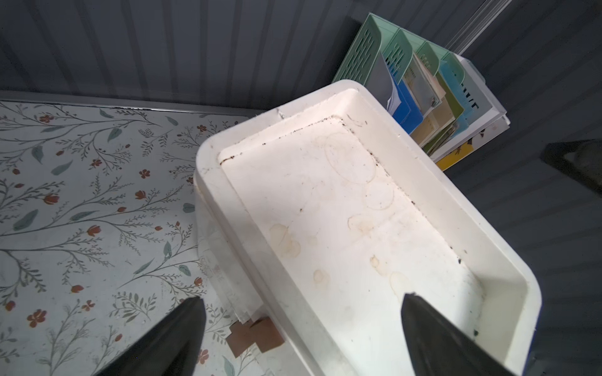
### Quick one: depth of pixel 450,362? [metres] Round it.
0.07 metres.

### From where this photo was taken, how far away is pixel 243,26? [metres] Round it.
0.41 metres.

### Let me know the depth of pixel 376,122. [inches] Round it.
9 inches.

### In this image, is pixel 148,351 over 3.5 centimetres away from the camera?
Yep.

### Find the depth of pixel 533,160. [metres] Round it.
0.50 metres.

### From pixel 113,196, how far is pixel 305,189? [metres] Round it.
0.34 metres.

